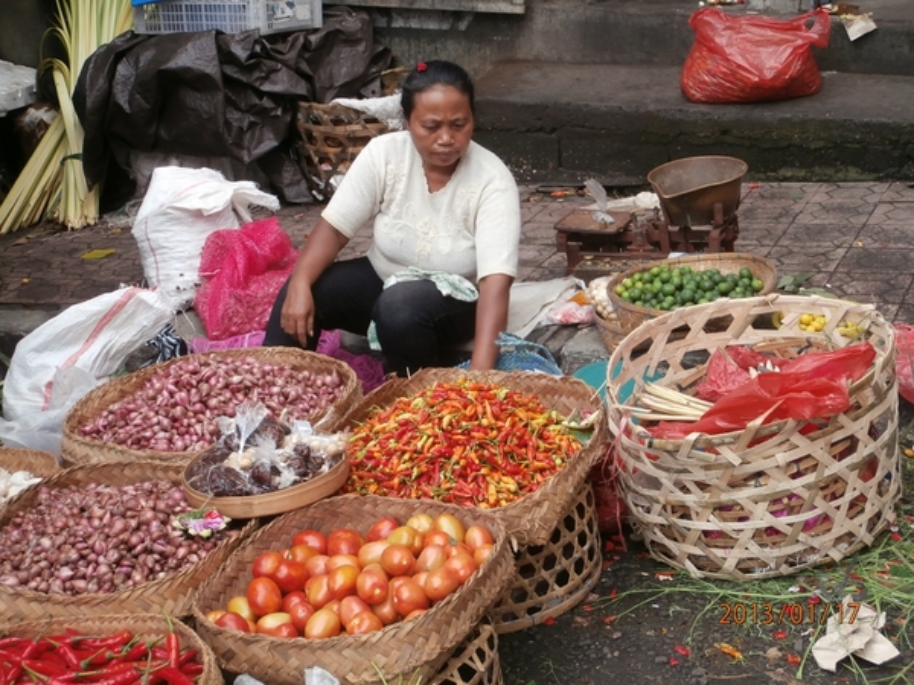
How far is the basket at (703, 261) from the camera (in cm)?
333.0
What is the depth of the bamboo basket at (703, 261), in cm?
333.0
